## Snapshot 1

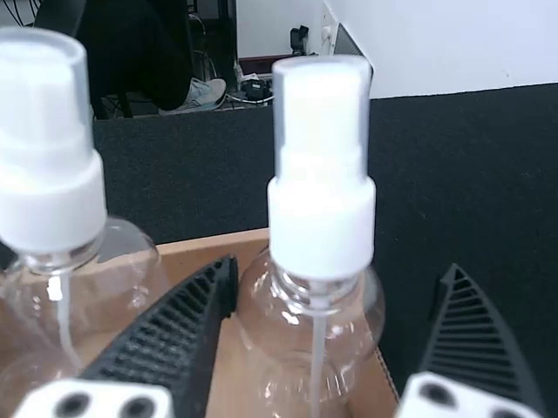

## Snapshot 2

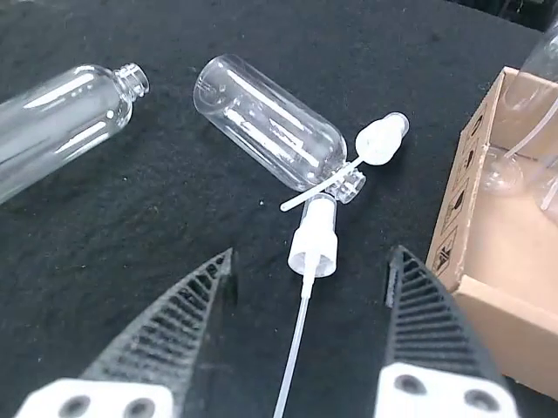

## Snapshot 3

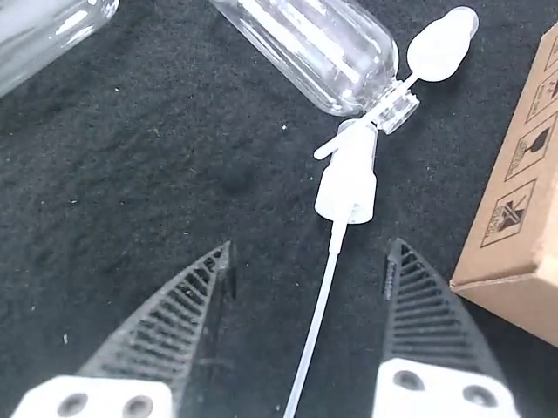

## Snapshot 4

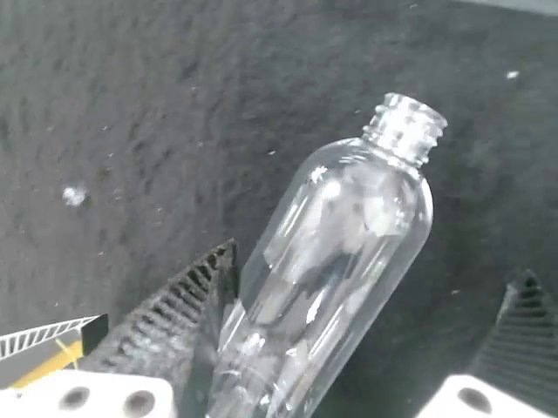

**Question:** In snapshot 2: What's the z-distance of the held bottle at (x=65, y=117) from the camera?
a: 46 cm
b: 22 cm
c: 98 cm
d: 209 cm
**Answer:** b

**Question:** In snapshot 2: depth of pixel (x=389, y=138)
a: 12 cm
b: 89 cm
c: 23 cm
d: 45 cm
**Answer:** c

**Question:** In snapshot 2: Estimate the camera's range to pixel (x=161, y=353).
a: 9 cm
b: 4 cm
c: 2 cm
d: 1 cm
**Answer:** a

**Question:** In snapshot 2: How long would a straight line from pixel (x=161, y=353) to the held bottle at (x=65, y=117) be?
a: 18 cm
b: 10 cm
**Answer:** a

